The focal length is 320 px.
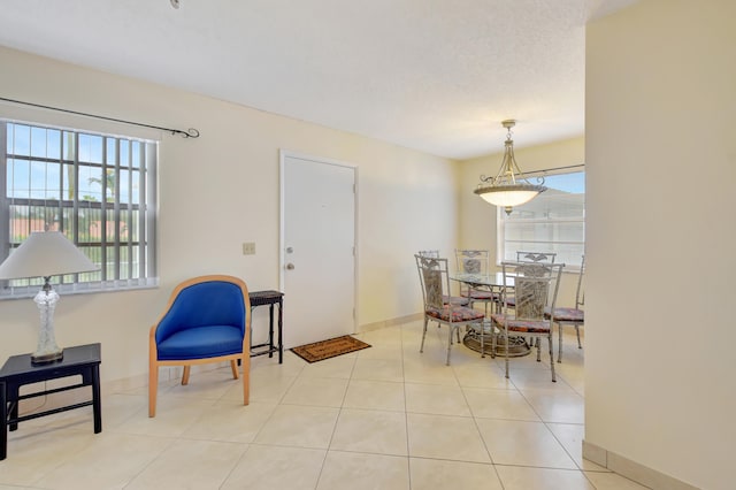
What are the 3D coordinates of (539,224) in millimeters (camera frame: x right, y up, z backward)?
(2360, 276, -4398)

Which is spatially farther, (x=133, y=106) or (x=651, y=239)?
(x=133, y=106)

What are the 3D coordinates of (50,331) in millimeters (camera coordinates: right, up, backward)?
(-1915, -523, -1930)

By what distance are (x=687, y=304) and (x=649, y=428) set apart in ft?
2.05

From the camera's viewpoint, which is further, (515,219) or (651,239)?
(515,219)

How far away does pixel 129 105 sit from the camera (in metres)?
2.48

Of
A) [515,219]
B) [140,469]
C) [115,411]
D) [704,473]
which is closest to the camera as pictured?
[704,473]

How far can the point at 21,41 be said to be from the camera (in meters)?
2.01

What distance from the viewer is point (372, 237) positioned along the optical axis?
410cm

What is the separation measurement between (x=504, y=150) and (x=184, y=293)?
14.1 ft

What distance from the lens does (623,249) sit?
1615mm

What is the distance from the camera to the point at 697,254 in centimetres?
140

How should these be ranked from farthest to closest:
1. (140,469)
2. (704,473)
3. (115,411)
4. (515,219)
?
(515,219) → (115,411) → (140,469) → (704,473)

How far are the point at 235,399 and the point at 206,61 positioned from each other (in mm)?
2427

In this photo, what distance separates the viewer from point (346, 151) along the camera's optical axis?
382 centimetres

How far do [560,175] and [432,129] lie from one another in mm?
1878

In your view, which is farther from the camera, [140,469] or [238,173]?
[238,173]

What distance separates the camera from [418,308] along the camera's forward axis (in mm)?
4668

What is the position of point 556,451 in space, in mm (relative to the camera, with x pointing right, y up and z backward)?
(1050, -1153, -1789)

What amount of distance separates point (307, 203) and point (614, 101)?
2699 mm

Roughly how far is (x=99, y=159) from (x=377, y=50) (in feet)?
7.13

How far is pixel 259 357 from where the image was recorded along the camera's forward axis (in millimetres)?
3133

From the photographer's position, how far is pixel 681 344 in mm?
1445
